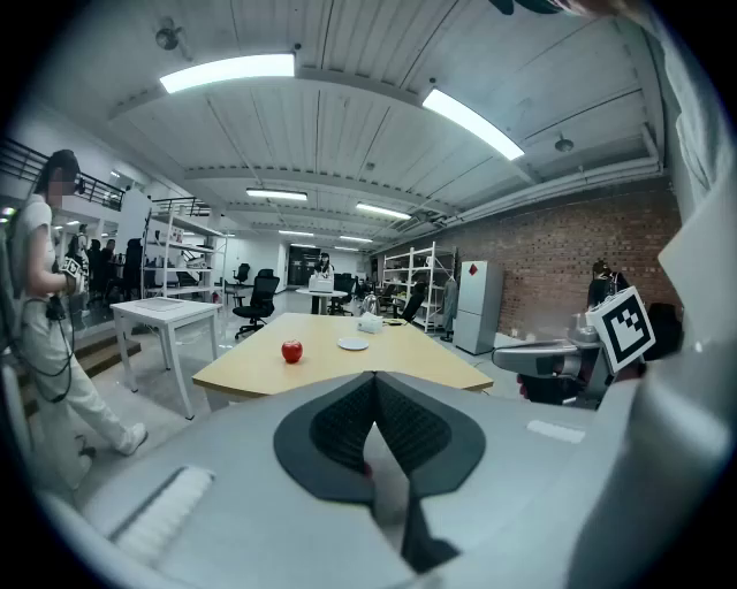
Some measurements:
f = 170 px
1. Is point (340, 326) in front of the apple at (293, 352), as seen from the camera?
no
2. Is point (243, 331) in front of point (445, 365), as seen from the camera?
no
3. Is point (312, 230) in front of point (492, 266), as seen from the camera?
no
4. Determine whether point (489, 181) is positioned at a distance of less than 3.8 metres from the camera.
yes
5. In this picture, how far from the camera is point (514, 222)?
2.36 metres
